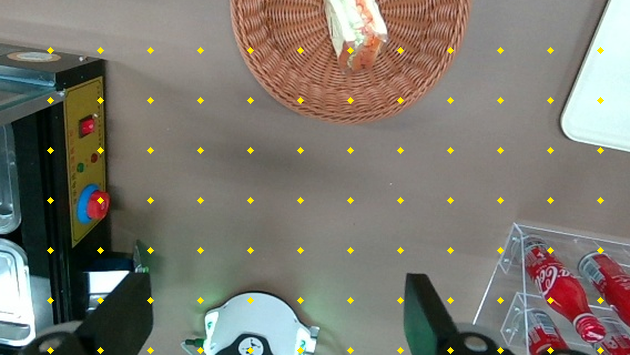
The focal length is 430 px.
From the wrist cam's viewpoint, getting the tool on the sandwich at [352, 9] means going up.
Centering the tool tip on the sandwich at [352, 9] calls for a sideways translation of 5.7cm right.
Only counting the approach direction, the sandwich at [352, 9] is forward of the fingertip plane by 34.5cm.
